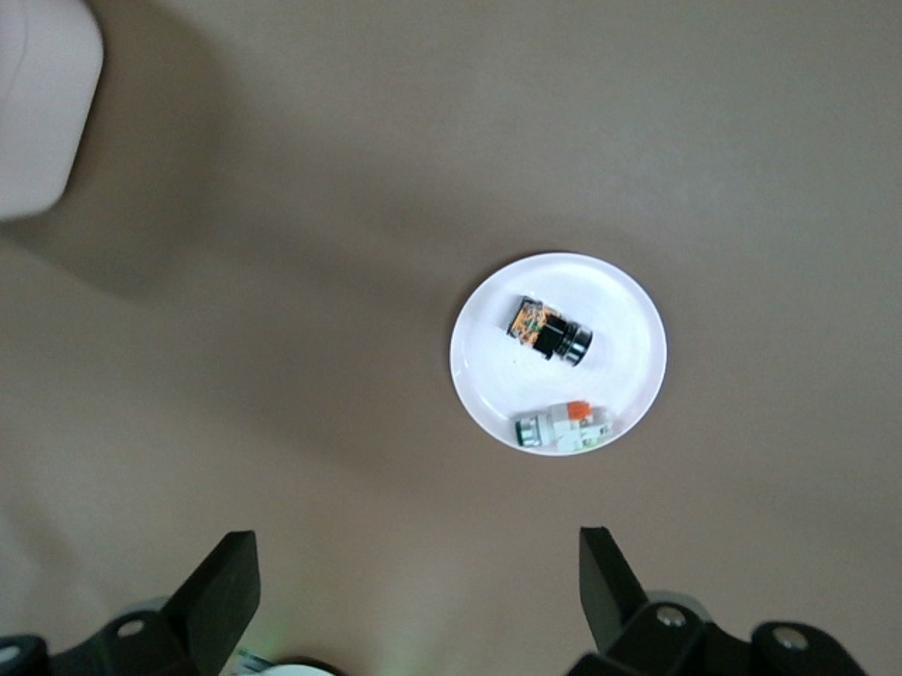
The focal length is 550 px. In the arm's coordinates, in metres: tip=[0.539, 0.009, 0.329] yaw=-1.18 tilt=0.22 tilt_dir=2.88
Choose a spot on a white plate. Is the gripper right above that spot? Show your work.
White plate: at (505, 380)
Spot straight below the gripper: (487, 303)
Gap right in the image ≈ 0.016 m
Gap up in the image ≈ -0.074 m
Image right, in the arm's axes = (cos(yaw), sin(yaw)) = (cos(-1.18), sin(-1.18)) = (0.381, -0.925)
Image up, in the arm's axes = (-sin(yaw), cos(yaw)) = (0.925, 0.381)
Move = gap right × image right + gap up × image up = 0.016 × (0.381, -0.925) + (-0.074) × (0.925, 0.381) = (-0.062, -0.043) m
New position = tip + move = (0.539, 0.009) + (-0.062, -0.043) = (0.477, -0.034) m
Distance to move = √((-0.062)² + (-0.043)²) = 0.075 m
Lined up (within 0.02 m)? 0.075 ≥ 0.02, so no
